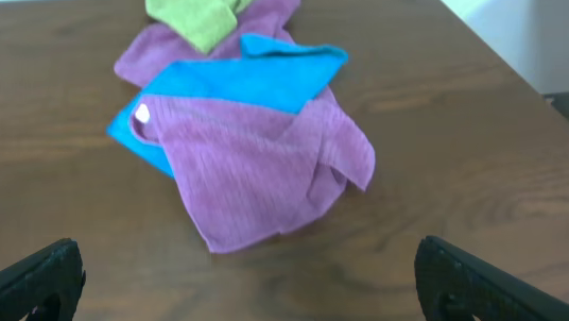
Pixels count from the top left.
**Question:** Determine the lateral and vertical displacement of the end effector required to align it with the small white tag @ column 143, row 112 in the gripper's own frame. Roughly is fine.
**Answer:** It's 12 cm to the left and 7 cm down in the gripper's frame.

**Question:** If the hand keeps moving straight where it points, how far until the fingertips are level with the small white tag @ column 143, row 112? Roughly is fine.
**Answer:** Around 31 cm to go.

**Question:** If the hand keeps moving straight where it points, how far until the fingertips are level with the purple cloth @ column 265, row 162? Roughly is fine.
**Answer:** Around 24 cm to go.

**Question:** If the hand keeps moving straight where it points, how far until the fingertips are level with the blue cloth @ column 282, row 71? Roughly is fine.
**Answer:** Around 36 cm to go.

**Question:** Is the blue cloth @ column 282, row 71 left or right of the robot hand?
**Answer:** Right.

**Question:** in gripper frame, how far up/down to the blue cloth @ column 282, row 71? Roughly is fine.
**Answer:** In the end effector's frame, the vertical correction needed to align with the blue cloth @ column 282, row 71 is 3 cm down.

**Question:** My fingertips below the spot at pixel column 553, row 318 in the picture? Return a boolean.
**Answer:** False.

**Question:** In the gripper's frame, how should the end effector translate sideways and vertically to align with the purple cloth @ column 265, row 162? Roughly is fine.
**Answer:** In the tool frame, pointing the fingers straight at the purple cloth @ column 265, row 162 calls for a shift of 2 cm to the right and 10 cm down.

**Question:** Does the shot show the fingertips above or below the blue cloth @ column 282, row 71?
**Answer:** The fingertips appear below the blue cloth @ column 282, row 71 in the shot.

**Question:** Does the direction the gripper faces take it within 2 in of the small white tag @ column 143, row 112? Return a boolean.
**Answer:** false

